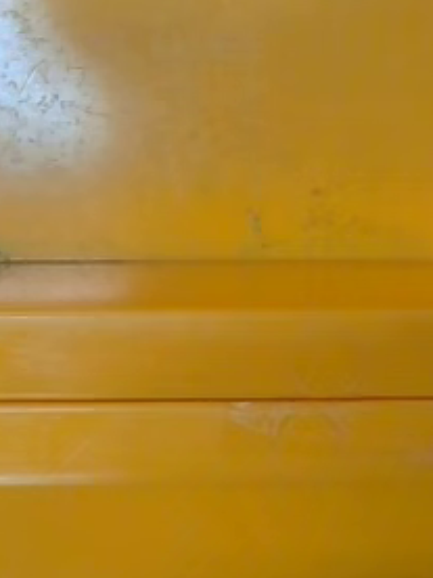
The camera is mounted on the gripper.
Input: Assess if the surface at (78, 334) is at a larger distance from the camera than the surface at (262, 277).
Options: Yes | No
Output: No
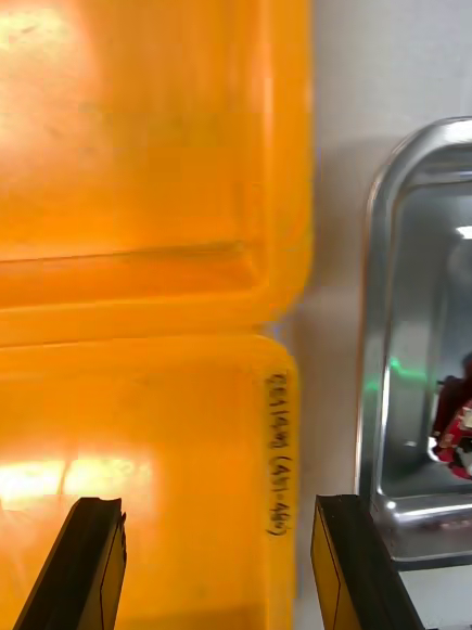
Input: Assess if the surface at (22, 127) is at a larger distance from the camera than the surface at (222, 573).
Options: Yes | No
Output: No
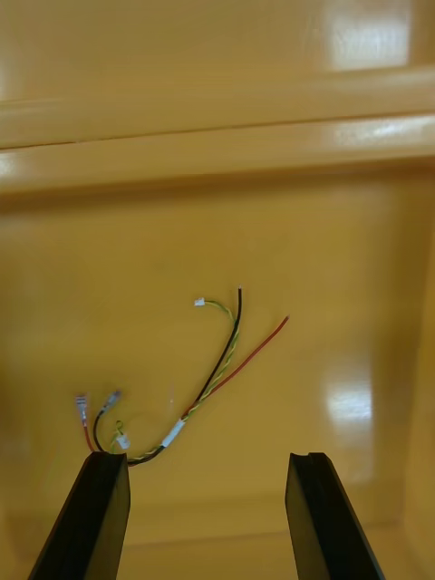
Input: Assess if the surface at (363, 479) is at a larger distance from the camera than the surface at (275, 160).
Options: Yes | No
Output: Yes
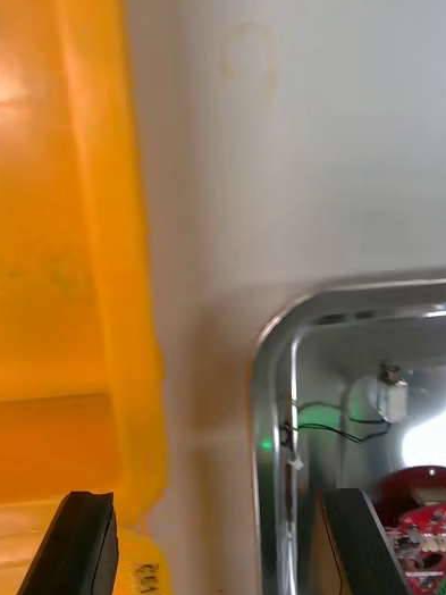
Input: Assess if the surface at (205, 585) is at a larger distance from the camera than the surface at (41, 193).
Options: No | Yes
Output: Yes
